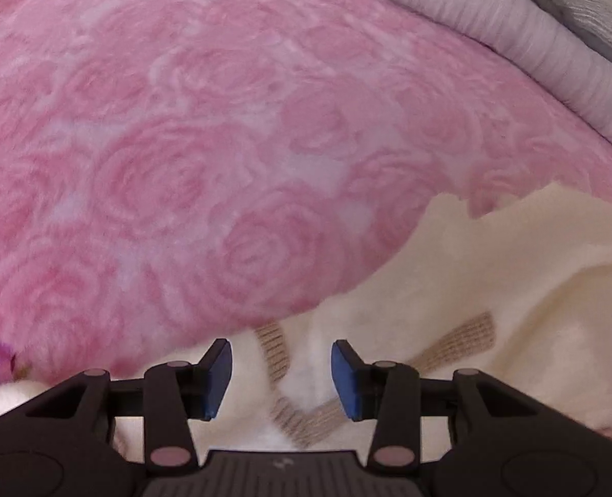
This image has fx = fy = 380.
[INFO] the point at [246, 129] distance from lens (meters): 0.285
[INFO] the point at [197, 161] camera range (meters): 0.260
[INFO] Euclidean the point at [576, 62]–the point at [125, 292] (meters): 0.591
